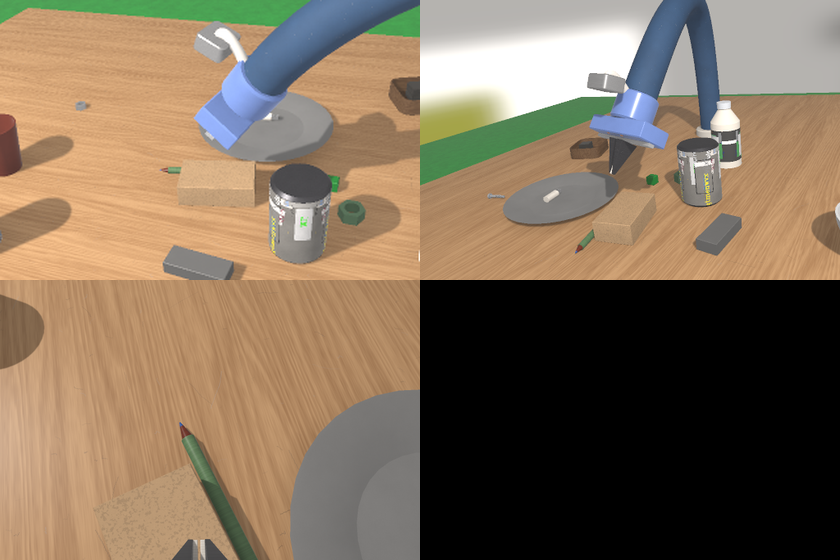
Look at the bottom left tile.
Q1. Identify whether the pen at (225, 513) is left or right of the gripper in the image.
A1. Right.

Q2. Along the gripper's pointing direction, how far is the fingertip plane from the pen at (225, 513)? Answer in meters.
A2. 0.085 m.

